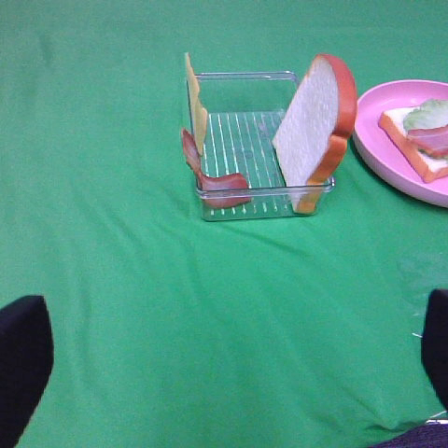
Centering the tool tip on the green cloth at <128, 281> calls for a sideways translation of 0.093 metres to the left.
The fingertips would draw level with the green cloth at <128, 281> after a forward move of 0.260 metres.
